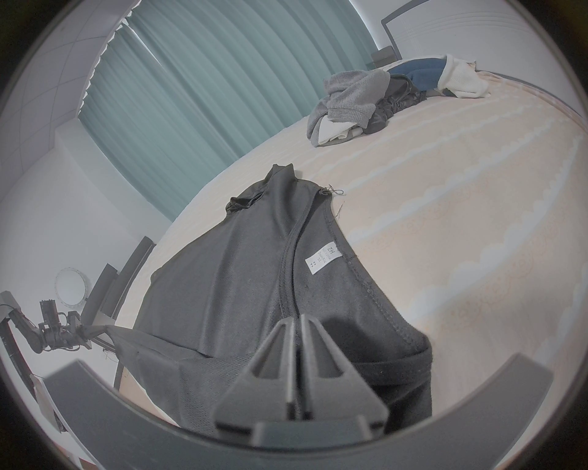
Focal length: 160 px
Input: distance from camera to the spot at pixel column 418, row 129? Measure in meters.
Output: Looks like 0.186 meters.
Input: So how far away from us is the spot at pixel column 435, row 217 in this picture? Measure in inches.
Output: The spot at pixel column 435, row 217 sits about 4.0 inches away.
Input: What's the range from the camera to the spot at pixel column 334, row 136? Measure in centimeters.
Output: I'd say 29.1 centimeters.
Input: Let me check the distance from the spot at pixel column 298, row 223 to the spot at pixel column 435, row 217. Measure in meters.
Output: My estimate is 0.136 meters.
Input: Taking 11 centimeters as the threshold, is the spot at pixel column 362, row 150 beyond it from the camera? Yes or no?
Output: yes
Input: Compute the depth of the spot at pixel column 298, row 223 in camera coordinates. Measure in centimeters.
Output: Its depth is about 18.2 centimeters.
